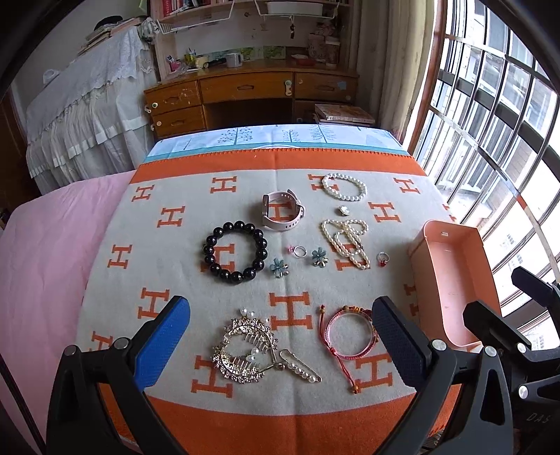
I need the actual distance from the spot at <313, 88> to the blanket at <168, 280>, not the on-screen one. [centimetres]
110.8 centimetres
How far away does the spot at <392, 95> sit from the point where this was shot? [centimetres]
60.0 centimetres
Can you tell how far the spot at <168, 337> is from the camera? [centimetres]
8.1 centimetres
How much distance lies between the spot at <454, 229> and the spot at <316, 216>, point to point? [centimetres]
22.4 centimetres
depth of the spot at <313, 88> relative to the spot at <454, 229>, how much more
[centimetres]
66.7 centimetres
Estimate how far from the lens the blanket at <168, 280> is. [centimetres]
25.4 centimetres
